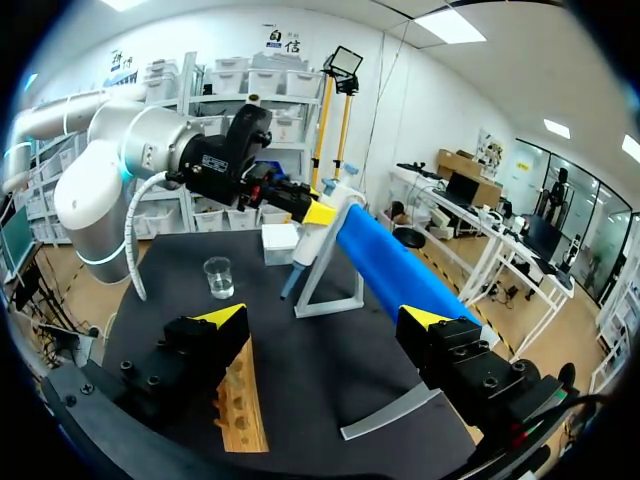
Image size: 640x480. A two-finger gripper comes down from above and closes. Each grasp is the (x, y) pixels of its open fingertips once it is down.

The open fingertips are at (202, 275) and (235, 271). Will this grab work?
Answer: Yes

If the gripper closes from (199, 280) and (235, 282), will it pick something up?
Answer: Yes

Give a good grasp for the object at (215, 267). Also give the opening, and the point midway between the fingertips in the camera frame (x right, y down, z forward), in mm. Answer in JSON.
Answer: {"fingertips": [[202, 278], [235, 271]], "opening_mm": 85, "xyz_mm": [-247, 94, 444]}

